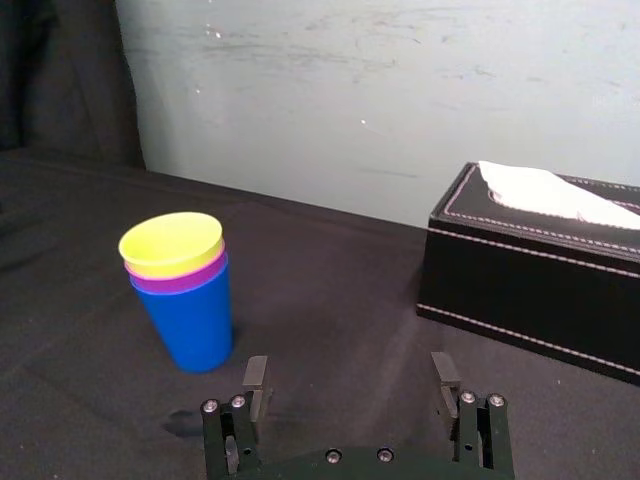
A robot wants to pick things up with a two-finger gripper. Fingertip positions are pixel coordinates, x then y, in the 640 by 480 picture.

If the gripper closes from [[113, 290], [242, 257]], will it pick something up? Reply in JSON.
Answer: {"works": true}

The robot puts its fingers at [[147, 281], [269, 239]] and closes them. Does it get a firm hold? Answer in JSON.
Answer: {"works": false, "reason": "finger_hits_object"}

